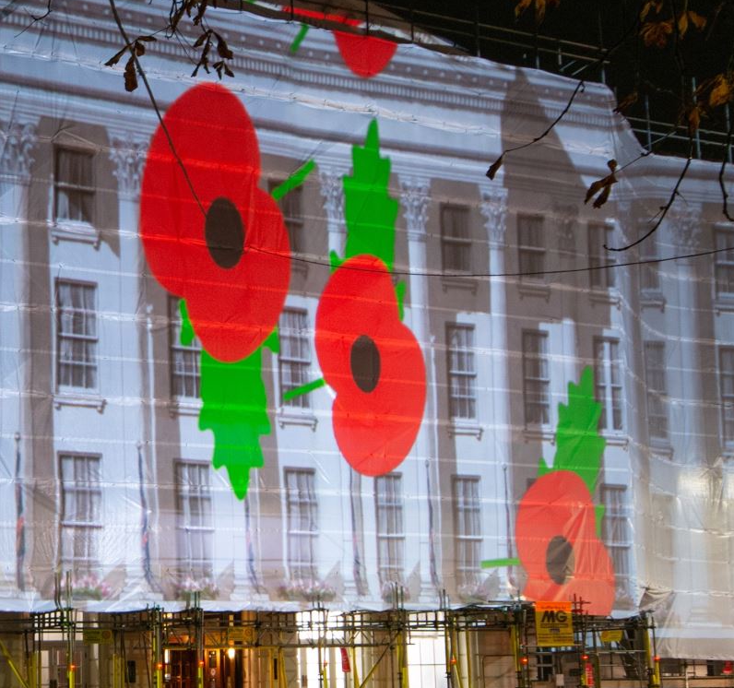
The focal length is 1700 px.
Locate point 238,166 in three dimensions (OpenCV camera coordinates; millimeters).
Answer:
(-2275, -3140, 29904)

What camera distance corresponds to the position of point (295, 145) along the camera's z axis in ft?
101

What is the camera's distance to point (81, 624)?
2905cm

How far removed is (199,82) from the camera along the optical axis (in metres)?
30.3

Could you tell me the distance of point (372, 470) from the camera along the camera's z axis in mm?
30239

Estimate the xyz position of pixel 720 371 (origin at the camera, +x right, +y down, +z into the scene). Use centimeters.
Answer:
(726, 56, 3516)

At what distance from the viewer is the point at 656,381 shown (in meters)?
34.4

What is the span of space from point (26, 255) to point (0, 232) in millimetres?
550

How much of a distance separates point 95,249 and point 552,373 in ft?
31.0

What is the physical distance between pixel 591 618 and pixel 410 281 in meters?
7.28

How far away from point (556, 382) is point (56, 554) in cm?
1063

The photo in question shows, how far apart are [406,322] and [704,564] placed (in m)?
7.97

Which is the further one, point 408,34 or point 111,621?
point 408,34

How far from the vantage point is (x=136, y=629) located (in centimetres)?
2812

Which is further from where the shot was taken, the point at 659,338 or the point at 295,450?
the point at 659,338

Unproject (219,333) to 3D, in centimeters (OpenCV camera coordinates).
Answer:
(-252, -18, 2906)

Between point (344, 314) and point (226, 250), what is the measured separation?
2532 mm

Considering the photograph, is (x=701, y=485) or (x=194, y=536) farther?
(x=701, y=485)

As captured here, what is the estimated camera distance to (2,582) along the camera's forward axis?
85.8ft

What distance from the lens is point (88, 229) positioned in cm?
2825

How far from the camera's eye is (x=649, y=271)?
114 feet
